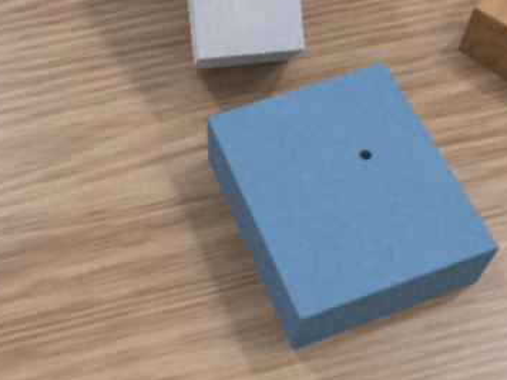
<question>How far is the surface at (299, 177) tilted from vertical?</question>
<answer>About 90°.</answer>
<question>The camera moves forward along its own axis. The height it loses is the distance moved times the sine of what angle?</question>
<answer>About 59°.</answer>
